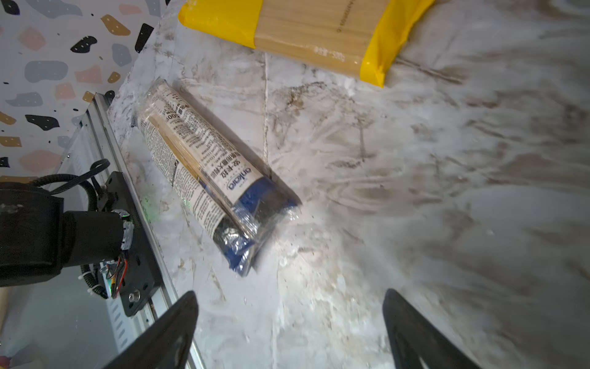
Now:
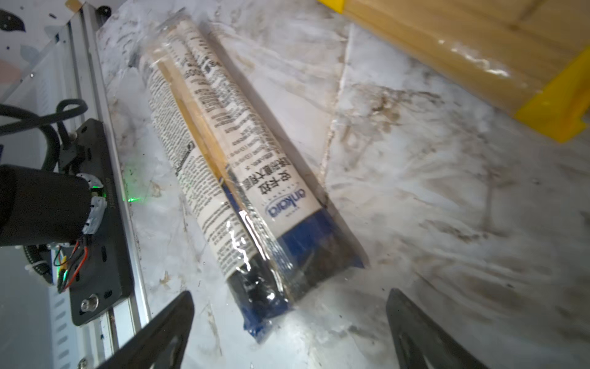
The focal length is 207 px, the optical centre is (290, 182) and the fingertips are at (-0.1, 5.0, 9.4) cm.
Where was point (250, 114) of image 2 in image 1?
[210, 131]
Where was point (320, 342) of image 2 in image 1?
[282, 266]
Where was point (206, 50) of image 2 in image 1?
[177, 100]
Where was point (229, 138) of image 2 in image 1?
[199, 150]
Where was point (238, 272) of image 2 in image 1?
[216, 229]
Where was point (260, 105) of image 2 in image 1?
[219, 124]
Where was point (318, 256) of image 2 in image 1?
[262, 203]
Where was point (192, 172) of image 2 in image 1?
[180, 179]
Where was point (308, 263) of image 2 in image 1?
[256, 210]
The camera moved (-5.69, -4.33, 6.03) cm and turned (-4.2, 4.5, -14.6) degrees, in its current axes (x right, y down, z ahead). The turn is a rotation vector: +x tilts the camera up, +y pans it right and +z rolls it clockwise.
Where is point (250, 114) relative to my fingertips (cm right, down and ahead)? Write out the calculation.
In image 1: (210, 131)
Lens distortion: small
Without the rotation = (210, 131) rotated by (4.2, -4.5, 14.6) degrees = (207, 91)
Shift in x = 207 - 250 = -43 px
Pixels from centre = 207 - 290 = -83 px
Depth = (focal length · move right - pixels from centre · move ahead) / shift = (207 · (-5.69) - (-83) · 6.03) / (-43) = (-1177.83 - (-500.49)) / (-43) = -677.34 / (-43) = 15.8 cm
Right of the camera ≈ -3.0 cm
Down from the camera ≈ -4.9 cm
From the fingertips = (right, down, depth) - fingertips = (-3.0, -4.9, 15.8) - (-0.1, 5.0, 9.4) = (-2.9, -9.9, 6.4) cm
Between the fingers? no
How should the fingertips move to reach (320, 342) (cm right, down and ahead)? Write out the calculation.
In image 1: (282, 266)
Lens distortion: small
Without the rotation = (282, 266) rotated by (4.2, -4.5, 14.6) degrees = (247, 243)
Shift in y = 243 - 342 = -99 px
Pixels from centre = 243 - 182 = 61 px
Depth = (focal length · move down - pixels from centre · move ahead) / shift = (207 · (-4.33) - 61 · 6.03) / (-99) = (-896.31 - 367.83) / (-99) = -1264.14 / (-99) = 12.8 cm
Right of the camera ≈ 1.9 cm
Down from the camera ≈ 9.3 cm
From the fingertips = (right, down, depth) - fingertips = (1.9, 9.3, 12.8) - (-0.1, 5.0, 9.4) = (2.0, 4.3, 3.4) cm
Between the fingers? no
